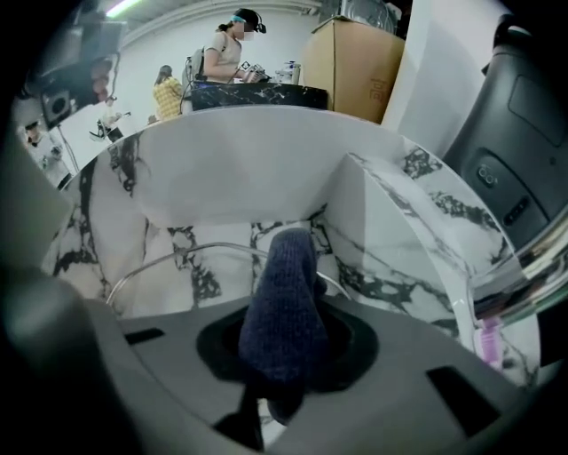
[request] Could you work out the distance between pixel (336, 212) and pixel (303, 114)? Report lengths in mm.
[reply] Somewhere around 132 mm.
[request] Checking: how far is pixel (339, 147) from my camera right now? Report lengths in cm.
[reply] Maybe 13.8 cm.
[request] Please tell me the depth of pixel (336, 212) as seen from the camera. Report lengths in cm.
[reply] Estimated at 18.7 cm.
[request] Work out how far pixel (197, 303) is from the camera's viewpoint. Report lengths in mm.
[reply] Maybe 138 mm.
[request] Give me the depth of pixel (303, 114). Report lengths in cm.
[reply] About 10.7 cm from the camera.
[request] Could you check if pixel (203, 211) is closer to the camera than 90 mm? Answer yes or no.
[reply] No
